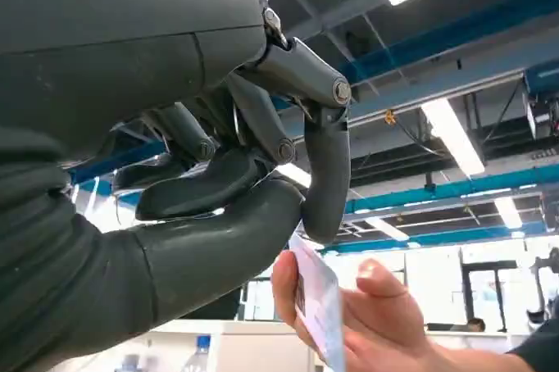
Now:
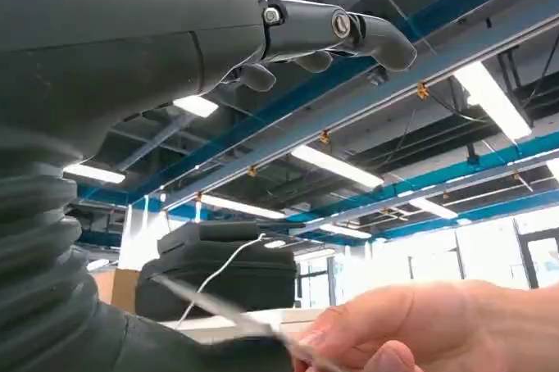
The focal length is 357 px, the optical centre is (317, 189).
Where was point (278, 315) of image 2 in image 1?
[218, 326]
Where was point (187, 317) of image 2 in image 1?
hidden
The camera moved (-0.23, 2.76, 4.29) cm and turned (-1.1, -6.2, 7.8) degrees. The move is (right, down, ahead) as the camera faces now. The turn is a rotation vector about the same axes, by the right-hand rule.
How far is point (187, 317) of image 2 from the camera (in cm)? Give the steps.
Match in image 1: hidden, so can't triangulate
Estimated depth ≈ 57.1 cm
